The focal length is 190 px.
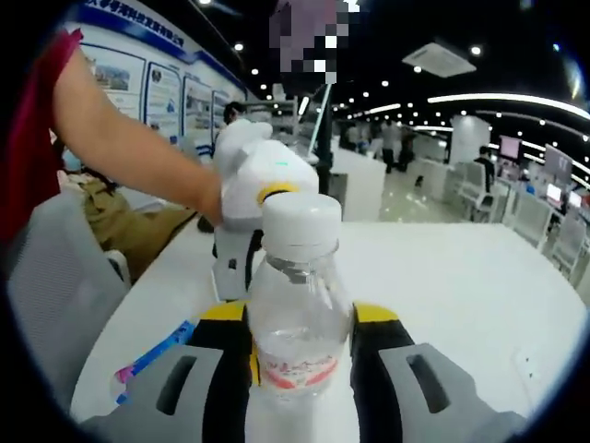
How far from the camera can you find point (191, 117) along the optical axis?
2182 millimetres

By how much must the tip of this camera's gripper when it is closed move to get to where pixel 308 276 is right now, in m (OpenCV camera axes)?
(-0.007, -0.031, -0.050)

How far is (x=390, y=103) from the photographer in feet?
13.439

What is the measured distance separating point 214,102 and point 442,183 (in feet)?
15.236

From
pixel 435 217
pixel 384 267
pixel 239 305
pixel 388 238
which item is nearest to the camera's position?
pixel 239 305

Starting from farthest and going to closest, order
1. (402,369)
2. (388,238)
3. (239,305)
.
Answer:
(388,238)
(239,305)
(402,369)

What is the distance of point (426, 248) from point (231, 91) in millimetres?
4536

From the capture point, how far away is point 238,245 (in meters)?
0.153

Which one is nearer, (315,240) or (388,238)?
(315,240)

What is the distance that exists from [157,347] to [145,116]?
205.7 cm

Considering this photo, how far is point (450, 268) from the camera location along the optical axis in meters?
0.300

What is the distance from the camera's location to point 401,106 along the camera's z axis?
13.309 ft

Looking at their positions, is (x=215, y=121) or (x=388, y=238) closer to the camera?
(x=388, y=238)

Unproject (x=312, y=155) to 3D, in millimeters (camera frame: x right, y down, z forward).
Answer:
(35, -167, 504)

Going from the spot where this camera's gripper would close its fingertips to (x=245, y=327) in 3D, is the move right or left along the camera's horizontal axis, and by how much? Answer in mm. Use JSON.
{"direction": "left", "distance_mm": 37}

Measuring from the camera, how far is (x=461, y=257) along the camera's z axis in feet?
1.075

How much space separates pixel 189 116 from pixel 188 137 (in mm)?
310

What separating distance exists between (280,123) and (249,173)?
4843 millimetres

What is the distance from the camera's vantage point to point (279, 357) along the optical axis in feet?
0.246

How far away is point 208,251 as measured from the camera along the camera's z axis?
34.4 cm

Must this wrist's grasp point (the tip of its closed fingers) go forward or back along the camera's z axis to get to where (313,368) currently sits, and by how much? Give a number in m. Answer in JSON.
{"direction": "back", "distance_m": 0.050}

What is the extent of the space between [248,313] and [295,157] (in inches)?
4.12

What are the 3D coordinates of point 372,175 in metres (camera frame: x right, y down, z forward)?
(0.706, -0.403, 1.751)

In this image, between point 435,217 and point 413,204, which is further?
point 413,204

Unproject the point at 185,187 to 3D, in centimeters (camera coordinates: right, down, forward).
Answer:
(-12.9, -3.4, 19.4)

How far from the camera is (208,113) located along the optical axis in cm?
267.7

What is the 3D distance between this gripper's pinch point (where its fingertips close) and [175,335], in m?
0.170
